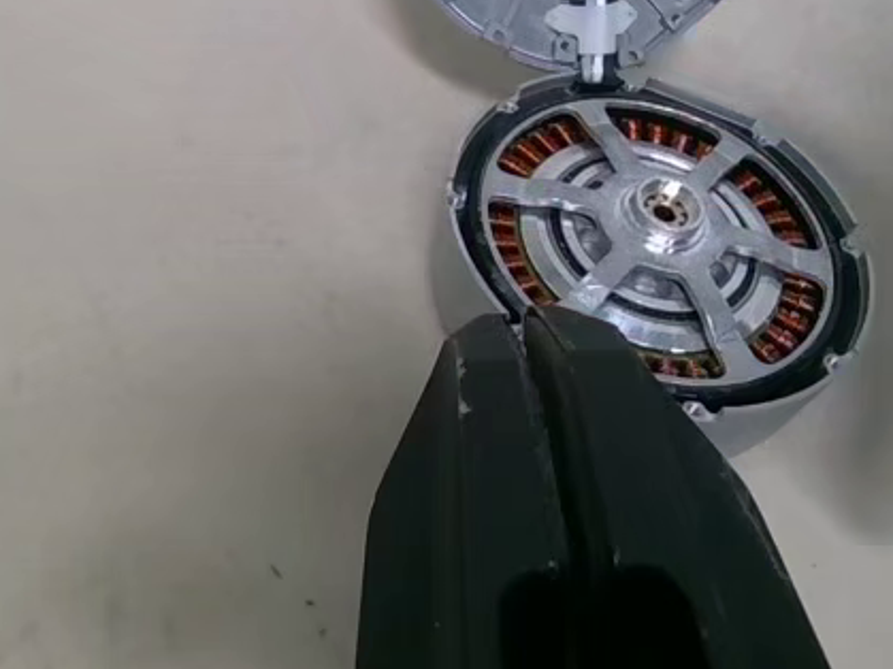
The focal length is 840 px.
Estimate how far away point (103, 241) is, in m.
0.174
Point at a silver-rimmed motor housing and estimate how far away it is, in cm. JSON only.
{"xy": [478, 186], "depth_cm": 16.4}
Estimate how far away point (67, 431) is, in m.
0.151
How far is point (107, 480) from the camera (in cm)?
14.8
